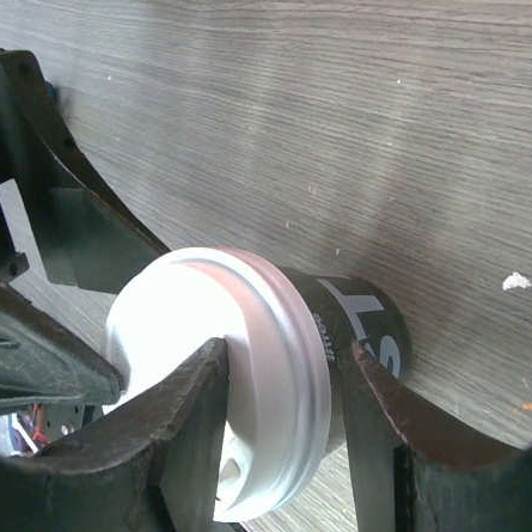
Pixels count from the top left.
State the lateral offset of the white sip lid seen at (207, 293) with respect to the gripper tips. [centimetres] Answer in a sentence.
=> I need to move sideways to line up with the white sip lid seen at (207, 293), and the move is 2.2cm left.
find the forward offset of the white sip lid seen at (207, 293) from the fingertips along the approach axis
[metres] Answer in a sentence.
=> The forward offset of the white sip lid seen at (207, 293) from the gripper's fingertips along the approach axis is 0.013m.
